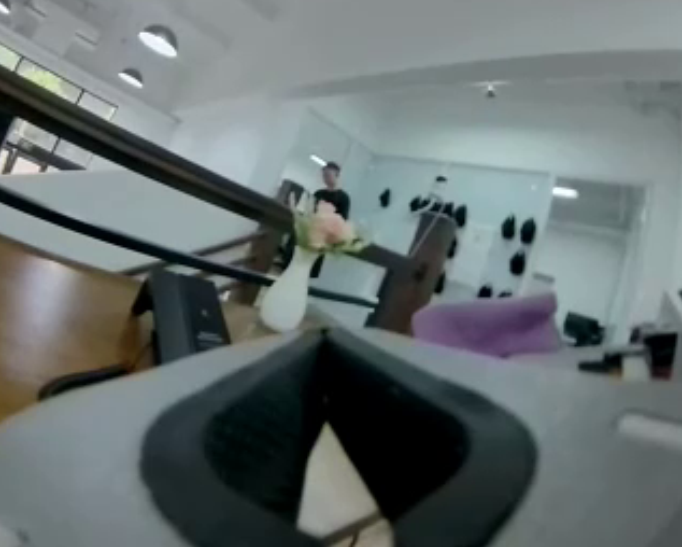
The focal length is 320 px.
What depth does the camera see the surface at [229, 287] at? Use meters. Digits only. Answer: 2.81
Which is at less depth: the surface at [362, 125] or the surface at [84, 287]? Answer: surface at [84, 287]
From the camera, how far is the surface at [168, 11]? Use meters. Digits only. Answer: 3.71
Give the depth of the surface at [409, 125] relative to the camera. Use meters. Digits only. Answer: 4.49
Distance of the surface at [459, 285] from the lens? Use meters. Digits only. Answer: 3.85
